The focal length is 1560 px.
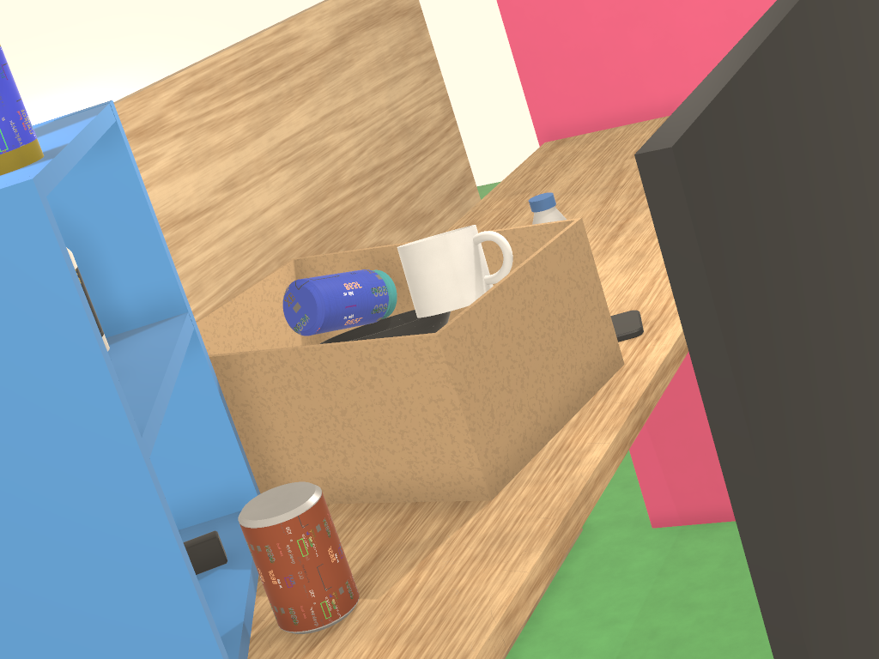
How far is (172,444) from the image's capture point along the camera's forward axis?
155.2cm

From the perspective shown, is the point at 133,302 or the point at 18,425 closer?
the point at 18,425

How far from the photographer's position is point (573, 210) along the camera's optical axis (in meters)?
2.364

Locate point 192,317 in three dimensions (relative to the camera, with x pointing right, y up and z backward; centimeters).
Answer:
(-24.1, 1.2, -152.7)

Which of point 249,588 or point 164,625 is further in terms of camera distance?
point 249,588

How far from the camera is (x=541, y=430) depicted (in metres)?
1.535

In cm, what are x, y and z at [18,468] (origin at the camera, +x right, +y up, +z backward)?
(-31.4, -10.4, -116.6)

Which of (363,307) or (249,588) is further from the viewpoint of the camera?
(363,307)

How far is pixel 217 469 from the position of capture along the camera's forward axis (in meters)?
1.563

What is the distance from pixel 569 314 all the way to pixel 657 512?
160.0 cm

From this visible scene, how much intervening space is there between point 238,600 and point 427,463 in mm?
224

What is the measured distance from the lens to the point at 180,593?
3.942ft

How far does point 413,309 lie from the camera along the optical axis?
1796 mm

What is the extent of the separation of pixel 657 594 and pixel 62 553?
186.1cm

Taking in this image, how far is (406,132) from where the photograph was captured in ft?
9.135

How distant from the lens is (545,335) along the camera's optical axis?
1.556 m

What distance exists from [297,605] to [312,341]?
61.4 centimetres
